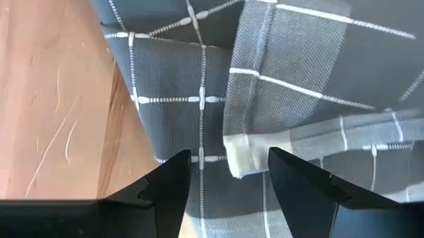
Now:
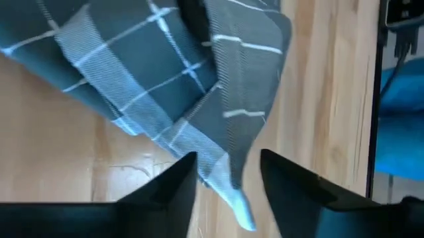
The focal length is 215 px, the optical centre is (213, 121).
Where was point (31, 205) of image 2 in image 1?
on the gripper
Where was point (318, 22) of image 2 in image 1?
out of view
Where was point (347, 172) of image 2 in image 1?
out of view
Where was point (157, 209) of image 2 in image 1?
on the gripper
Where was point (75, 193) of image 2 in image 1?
[92, 96]
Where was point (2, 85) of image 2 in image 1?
out of view
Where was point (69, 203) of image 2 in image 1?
on the gripper
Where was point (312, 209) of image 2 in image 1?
on the gripper
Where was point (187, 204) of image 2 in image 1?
on the gripper
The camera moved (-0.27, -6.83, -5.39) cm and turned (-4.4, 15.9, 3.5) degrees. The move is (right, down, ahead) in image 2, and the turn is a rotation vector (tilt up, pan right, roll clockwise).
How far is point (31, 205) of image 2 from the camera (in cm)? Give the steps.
In image 1: it moves with the camera, so can't triangulate
Depth ≈ 3.3 cm
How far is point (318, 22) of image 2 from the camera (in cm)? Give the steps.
In image 1: out of view, so can't triangulate
Depth ≈ 25.6 cm
